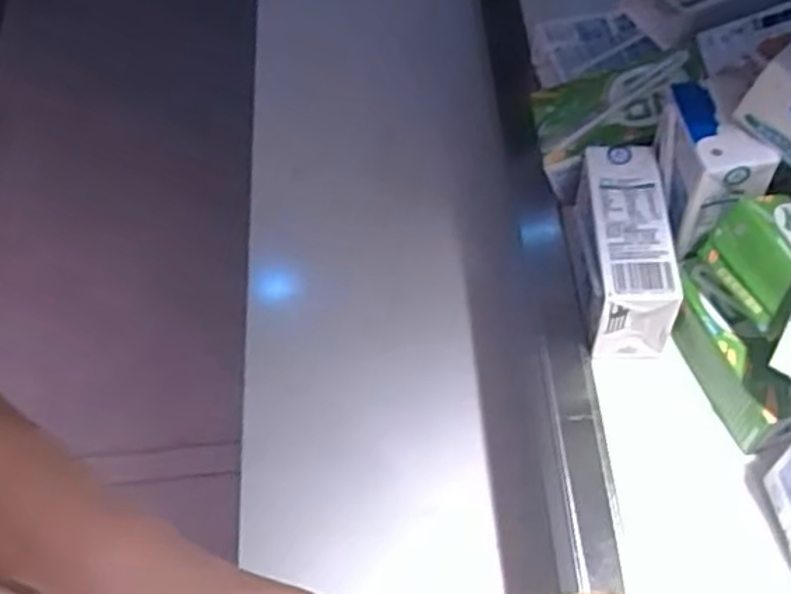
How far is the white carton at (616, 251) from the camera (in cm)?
48.6
